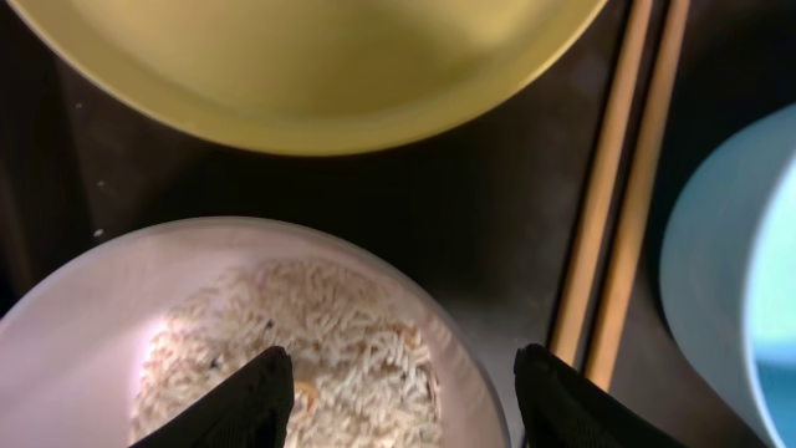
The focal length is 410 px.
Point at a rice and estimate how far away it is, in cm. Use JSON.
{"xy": [305, 305], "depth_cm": 12.6}
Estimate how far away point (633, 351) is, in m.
0.14
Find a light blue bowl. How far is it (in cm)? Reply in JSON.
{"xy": [728, 256], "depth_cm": 9.3}
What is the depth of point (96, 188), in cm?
12.2
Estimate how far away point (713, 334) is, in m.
0.10
